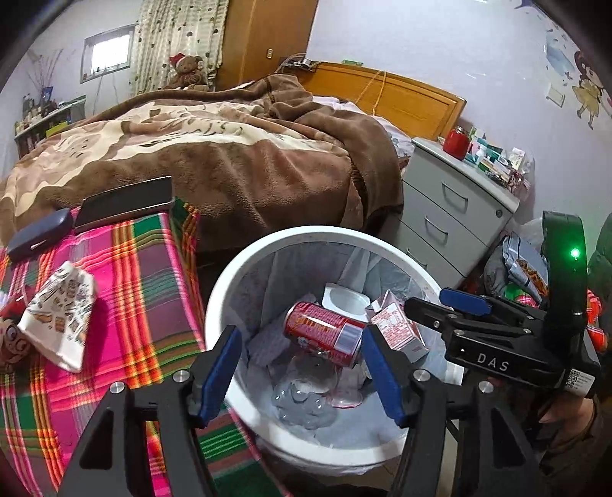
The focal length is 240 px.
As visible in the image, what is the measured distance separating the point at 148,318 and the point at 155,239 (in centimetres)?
9.7

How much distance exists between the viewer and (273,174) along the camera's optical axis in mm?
540

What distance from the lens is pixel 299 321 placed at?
0.238 m

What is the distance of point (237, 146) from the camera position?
51.8cm

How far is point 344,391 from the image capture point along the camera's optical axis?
0.252 meters

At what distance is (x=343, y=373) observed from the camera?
10.24 inches

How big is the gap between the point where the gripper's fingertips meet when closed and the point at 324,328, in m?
0.106

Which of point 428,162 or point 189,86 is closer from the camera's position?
point 428,162

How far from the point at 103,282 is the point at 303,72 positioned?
1849mm

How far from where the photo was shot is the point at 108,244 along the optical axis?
19.8 cm

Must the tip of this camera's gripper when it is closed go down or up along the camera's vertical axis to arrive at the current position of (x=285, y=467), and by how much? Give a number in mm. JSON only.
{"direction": "down", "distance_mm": 106}

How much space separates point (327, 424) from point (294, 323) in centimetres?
11.1

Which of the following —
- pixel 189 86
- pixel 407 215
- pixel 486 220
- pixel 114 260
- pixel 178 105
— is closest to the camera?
pixel 114 260

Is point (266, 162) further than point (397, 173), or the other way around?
point (397, 173)

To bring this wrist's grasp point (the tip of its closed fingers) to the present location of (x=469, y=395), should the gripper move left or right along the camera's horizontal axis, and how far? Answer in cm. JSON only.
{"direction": "right", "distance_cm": 5.8}

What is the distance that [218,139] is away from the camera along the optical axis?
19.97 inches

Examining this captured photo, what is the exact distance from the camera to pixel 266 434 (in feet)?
0.385

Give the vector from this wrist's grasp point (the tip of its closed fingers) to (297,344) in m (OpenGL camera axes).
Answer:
(-0.006, -0.047, -0.115)

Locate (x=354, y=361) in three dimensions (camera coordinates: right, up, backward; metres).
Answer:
(0.050, -0.093, -0.218)

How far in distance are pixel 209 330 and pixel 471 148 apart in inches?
42.12

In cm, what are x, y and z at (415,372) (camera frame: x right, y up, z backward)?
(4.1, -3.8, -7.4)

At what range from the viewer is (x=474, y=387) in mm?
61

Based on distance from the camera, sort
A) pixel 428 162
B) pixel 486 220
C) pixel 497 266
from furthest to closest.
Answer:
pixel 428 162
pixel 486 220
pixel 497 266

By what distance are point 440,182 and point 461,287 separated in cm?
36.0

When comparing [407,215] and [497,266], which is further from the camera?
[407,215]

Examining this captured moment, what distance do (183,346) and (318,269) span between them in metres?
0.183

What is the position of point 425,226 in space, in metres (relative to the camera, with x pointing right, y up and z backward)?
(0.410, 0.141, -0.713)
